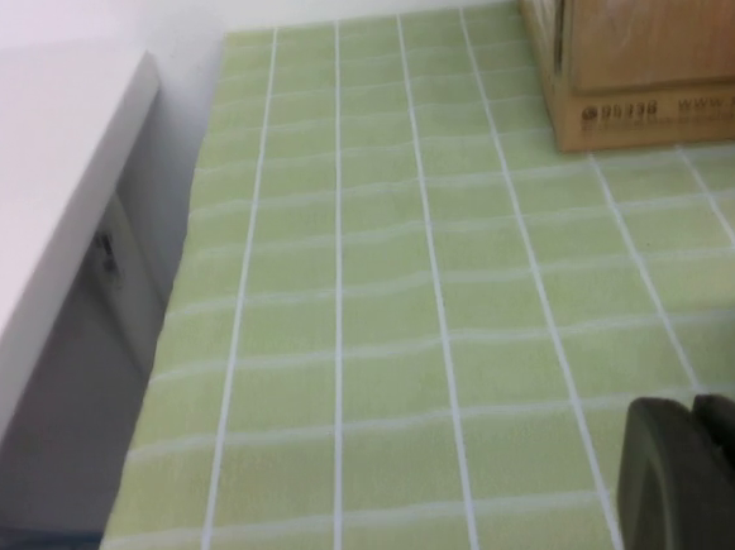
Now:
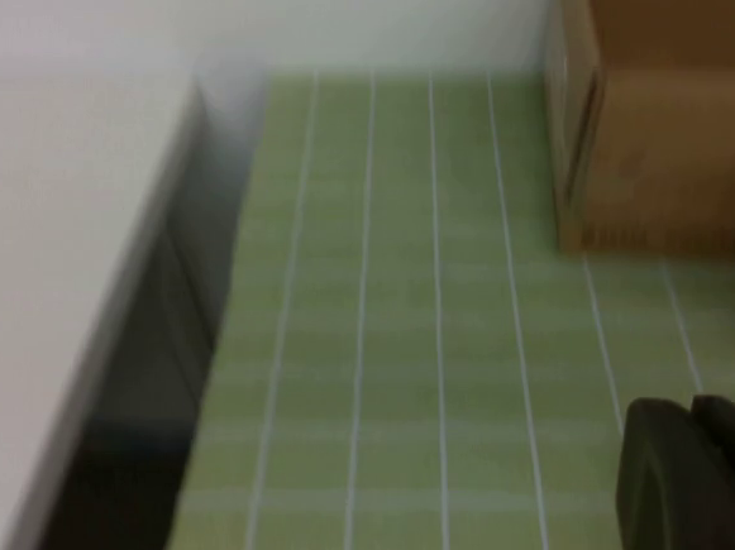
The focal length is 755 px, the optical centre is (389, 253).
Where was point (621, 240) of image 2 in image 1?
[629, 120]
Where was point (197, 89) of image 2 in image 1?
[150, 59]
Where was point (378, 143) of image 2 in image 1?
[346, 80]
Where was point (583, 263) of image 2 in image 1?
[589, 158]
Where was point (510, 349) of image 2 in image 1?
[515, 248]
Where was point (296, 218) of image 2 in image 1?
[259, 155]
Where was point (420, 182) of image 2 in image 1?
[396, 108]
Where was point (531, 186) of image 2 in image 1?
[520, 97]
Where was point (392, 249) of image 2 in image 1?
[369, 171]
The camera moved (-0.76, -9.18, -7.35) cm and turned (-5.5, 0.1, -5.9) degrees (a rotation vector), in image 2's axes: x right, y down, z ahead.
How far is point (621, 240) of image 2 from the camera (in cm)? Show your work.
In image 1: (629, 120)
Lens distortion: small
With the camera's turn undone = (629, 120) rotated by (5.5, -0.1, 5.9) degrees = (649, 70)
Parallax in y = 70 - 240 = -170 px
Pixels from centre = 70 - 253 = -183 px
Depth = (focal length * move down - pixels from centre * move ahead) / parallax = (755 * (-9.18) - (-183) * (-7.35)) / (-170) = (-6930.9 - 1345.05) / (-170) = -8275.95 / (-170) = 48.7 cm
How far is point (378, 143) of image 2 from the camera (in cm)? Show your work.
In image 1: (346, 80)
Lens distortion: small
With the camera's turn undone = (346, 80) rotated by (5.5, -0.1, 5.9) degrees = (366, -2)
Parallax in y = -2 - 143 = -145 px
Pixels from centre = -2 - 253 = -255 px
Depth = (focal length * move down - pixels from centre * move ahead) / parallax = (755 * (-9.18) - (-255) * (-7.35)) / (-145) = (-6930.9 - 1874.25) / (-145) = -8805.15 / (-145) = 60.7 cm
